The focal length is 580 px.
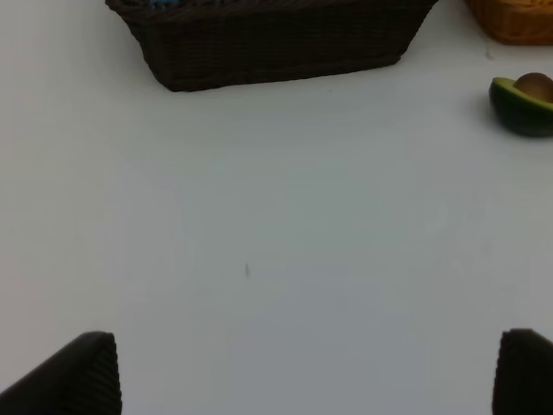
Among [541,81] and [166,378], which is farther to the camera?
[541,81]

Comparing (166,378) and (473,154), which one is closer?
(166,378)

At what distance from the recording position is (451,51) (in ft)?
1.970

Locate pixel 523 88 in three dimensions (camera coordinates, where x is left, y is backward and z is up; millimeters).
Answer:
(-217, -507, 105)

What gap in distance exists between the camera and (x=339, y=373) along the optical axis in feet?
1.266

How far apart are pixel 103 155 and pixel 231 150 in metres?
0.107

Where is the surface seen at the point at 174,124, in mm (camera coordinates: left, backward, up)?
(90, -517, 74)

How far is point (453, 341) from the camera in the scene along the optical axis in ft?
1.328

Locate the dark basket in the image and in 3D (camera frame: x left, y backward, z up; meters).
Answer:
(266, 44), at (0.008, -0.504, 0.142)

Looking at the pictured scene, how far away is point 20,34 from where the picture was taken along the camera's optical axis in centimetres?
57.7

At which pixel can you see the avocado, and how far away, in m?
(537, 106), 0.491 m

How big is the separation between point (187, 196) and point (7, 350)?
0.554 ft

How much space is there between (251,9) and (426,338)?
28.1cm

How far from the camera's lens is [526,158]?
0.516 metres

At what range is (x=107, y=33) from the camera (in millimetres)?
585

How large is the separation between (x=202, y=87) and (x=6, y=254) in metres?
0.223

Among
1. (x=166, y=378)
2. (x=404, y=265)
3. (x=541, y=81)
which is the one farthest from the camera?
(x=541, y=81)

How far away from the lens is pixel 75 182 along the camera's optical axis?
1.551 feet

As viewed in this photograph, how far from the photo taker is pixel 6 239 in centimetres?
43.7
